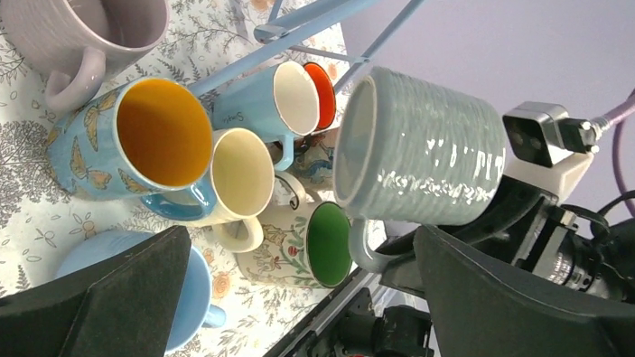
Looking down the gripper's axis, the fingertips are behind the floral mug @ (x=301, y=258) by 4.8 in.
To be level with the beige mug @ (x=98, y=10), the gripper must still advance 10.7 in.
From the hand's current position, the light blue mug @ (x=266, y=103) is to the left.
Only counting the approach direction, the light blue mug @ (x=266, y=103) is forward of the fingertip plane by 9.4 in.
